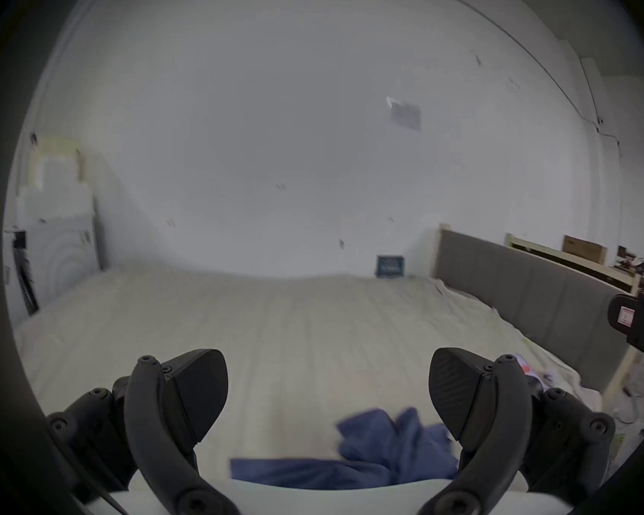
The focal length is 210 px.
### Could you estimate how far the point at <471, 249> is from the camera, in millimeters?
About 869 mm

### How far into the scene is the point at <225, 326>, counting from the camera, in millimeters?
About 627 mm

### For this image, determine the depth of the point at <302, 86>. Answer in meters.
About 0.900 m

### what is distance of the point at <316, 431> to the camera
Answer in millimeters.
About 324 mm

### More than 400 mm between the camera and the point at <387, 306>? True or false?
True

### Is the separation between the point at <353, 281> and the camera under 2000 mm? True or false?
True

